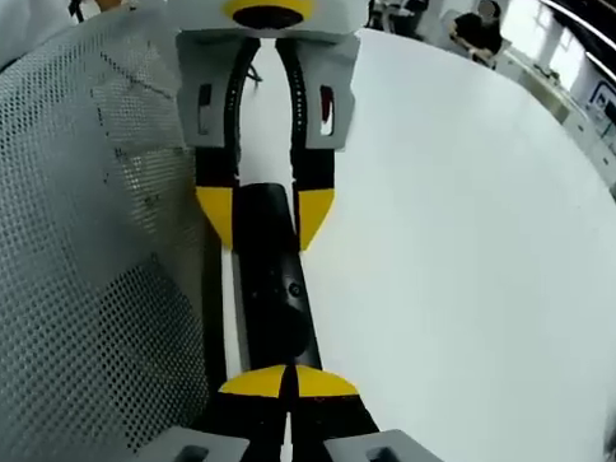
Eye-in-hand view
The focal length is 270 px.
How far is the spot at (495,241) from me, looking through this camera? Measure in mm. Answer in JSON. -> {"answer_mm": 216}
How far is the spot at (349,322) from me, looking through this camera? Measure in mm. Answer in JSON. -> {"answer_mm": 159}
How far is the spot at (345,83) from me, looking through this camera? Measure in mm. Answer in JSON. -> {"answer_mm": 121}
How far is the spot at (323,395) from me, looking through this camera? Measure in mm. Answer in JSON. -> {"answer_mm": 80}
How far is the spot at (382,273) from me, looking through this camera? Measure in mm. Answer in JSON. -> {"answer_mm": 182}
